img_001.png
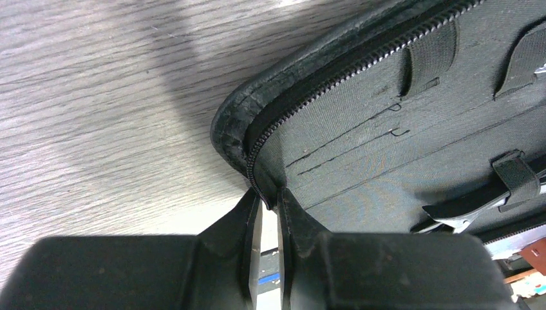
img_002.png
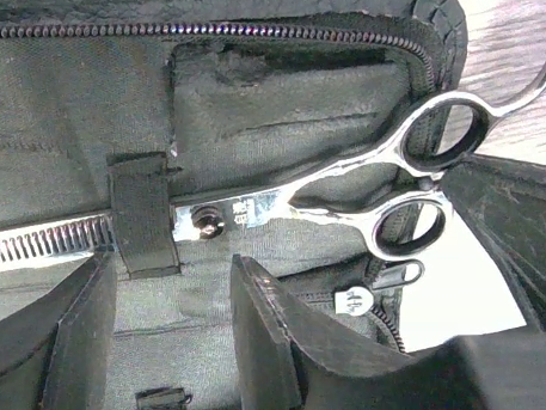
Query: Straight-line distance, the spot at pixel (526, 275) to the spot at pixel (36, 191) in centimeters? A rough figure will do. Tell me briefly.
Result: roughly 13 cm
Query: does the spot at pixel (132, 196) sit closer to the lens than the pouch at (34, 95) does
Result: no
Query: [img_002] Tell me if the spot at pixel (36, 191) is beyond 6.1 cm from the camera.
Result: yes
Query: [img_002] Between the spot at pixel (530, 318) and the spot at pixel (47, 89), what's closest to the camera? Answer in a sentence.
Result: The spot at pixel (47, 89) is closest.
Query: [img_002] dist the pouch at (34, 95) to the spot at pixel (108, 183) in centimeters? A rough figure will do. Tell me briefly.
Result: Roughly 3 cm in a straight line.
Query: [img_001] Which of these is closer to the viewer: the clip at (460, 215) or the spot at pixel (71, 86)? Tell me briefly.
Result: The spot at pixel (71, 86).
